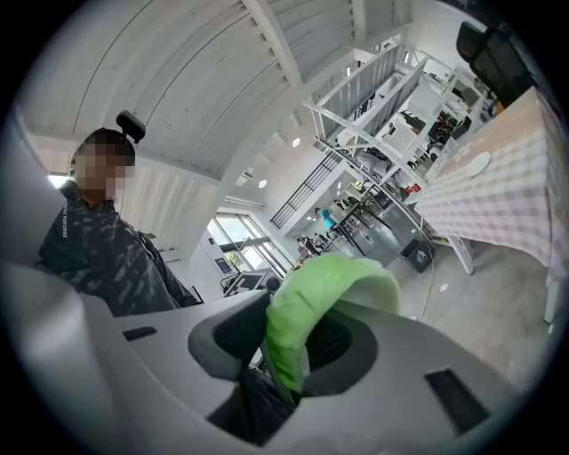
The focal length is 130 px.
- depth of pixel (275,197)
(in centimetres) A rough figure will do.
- 658 centimetres
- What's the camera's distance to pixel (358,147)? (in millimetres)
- 1332 millimetres
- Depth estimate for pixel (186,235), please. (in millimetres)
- 2259 millimetres
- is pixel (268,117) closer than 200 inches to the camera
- Yes
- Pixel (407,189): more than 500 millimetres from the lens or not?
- Yes
